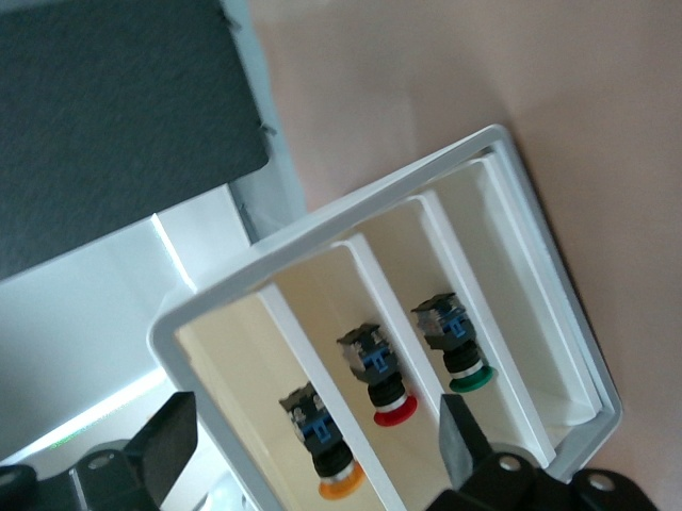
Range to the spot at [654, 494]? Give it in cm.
38.1 cm from the camera.
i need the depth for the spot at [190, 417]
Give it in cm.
Approximately 14.4 cm.
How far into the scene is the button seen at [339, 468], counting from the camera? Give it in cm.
Looks like 29.3 cm.
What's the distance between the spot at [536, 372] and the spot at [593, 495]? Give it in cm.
Roughly 33.8 cm in a straight line.
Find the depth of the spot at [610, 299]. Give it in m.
Depth: 0.322 m.
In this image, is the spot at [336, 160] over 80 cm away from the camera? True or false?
False.
